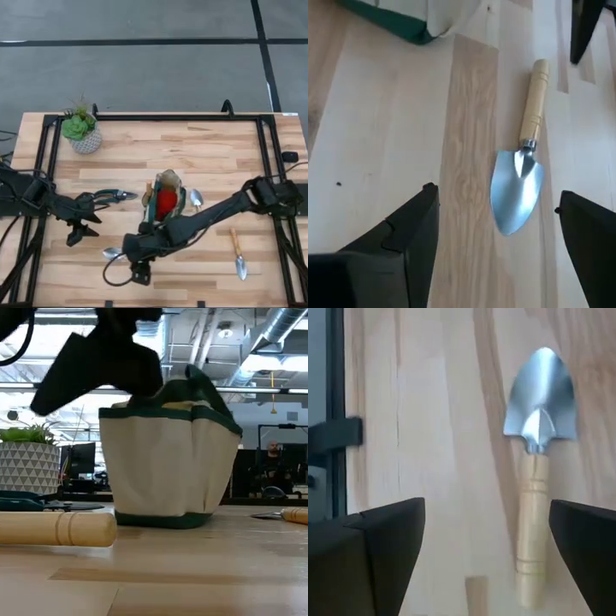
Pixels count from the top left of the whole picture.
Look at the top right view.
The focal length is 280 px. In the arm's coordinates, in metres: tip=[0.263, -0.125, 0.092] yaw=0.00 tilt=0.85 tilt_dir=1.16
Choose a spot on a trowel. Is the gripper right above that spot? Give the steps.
Trowel: pixel (522, 162)
Where the gripper would land: (439, 236)
Gap right in the image: about 0.067 m
Gap up in the image: about 0.064 m
Image right, in the arm's axes = (cos(yaw), sin(yaw)) = (cos(0.00), sin(0.00)) = (1.000, 0.000)
Image up, in the arm's axes = (-sin(yaw), cos(yaw)) = (0.000, 1.000)
Move = gap right * image right + gap up * image up = 0.067 * (1.000, 0.000) + 0.064 * (0.000, 1.000) = (0.067, 0.064) m
Goal = tip + move = (0.263, -0.125) + (0.067, 0.064) = (0.330, -0.061) m
Length of the move = sqrt(0.067^2 + 0.064^2) = 0.093 m
Lined up (within 0.02 m)? 0.093 >= 0.02, so no
